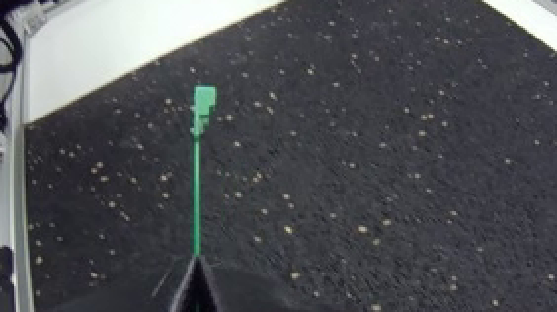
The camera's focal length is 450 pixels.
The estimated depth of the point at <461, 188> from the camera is 35 centimeters.
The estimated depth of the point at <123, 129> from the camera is 48 centimeters.
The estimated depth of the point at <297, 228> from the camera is 36 centimeters.
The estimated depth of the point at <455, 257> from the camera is 31 centimeters.
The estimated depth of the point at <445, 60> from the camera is 45 centimeters.
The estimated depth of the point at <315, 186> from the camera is 38 centimeters.
